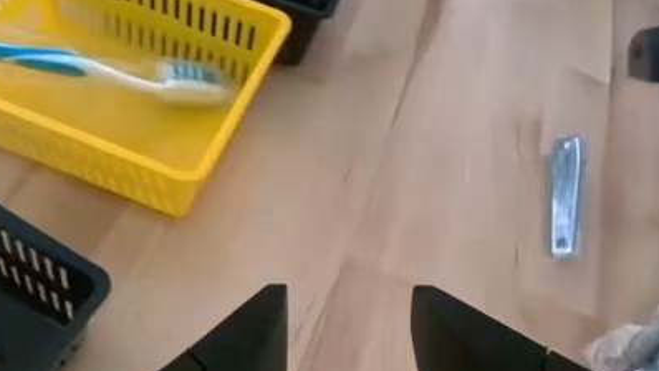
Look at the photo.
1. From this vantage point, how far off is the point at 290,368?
About 22.7cm.
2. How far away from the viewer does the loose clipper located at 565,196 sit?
About 30.9cm.
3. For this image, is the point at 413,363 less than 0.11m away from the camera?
No.
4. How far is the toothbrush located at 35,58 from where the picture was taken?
About 23.6cm.
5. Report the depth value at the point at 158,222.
About 25.2cm.
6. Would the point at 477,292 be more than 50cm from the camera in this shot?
No.
